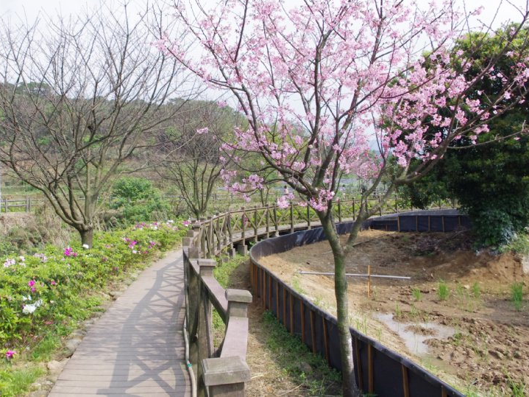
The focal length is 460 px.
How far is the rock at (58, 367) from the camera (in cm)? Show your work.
Edges: (46, 363), (66, 363)
Physical size ≈ 21.4 cm
Size in pixels = 66 - 46 = 20 px
Distance from the camera = focal length × physical size / size in pixels = 460 × 21.4 / 20 = 492.2 cm
